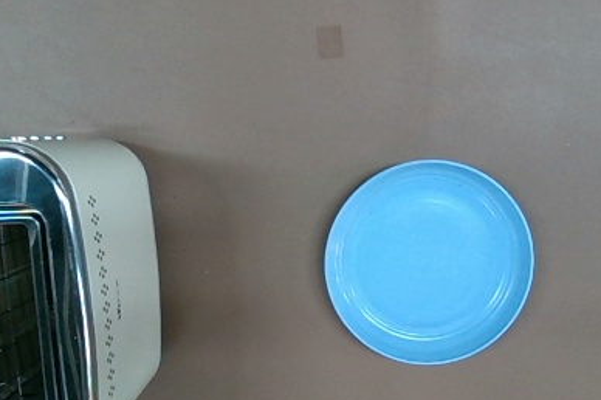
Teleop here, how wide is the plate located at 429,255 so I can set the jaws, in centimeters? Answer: 19.9cm
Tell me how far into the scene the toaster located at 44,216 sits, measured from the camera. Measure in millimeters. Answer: Somewhere near 400mm.
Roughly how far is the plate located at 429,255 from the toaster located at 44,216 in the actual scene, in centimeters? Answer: That's roughly 34.2cm.
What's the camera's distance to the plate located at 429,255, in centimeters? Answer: Its depth is about 58.4cm.
